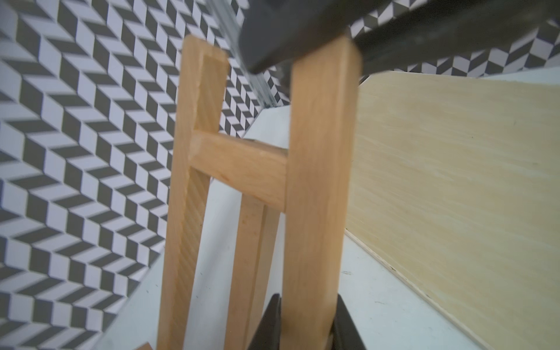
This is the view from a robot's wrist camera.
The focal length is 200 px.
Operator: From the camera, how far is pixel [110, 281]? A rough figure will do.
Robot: roughly 0.32 m
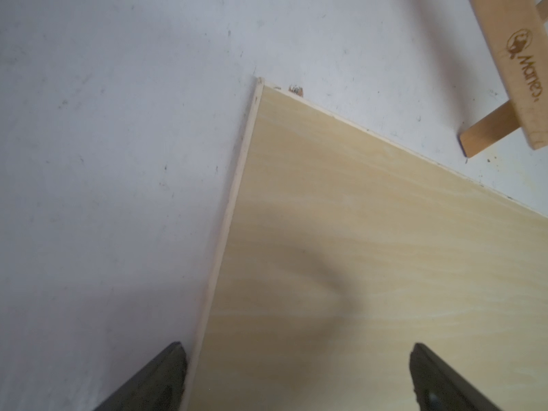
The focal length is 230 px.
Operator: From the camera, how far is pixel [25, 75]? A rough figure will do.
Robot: roughly 0.10 m
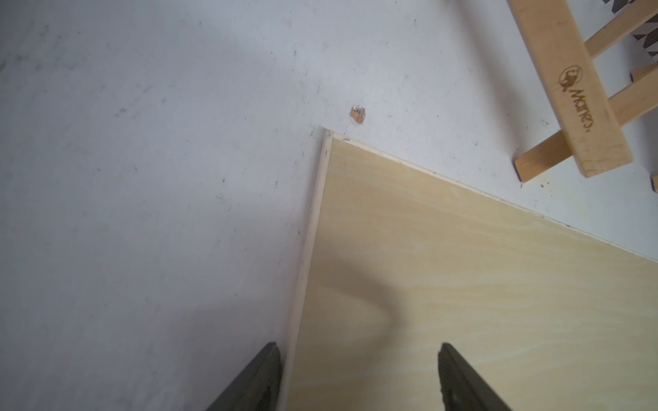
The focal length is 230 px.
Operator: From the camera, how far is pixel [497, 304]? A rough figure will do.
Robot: roughly 0.14 m
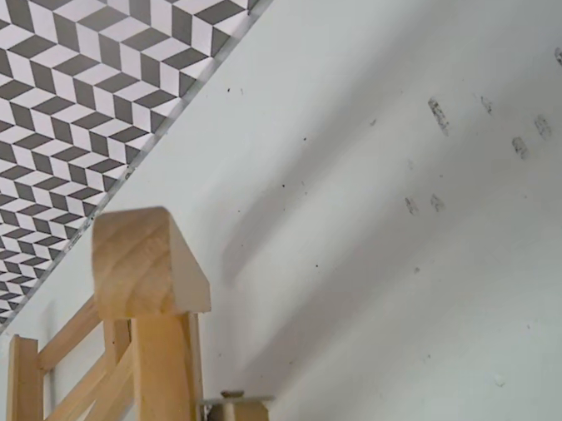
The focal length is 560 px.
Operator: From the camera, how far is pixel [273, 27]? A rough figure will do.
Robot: roughly 0.39 m
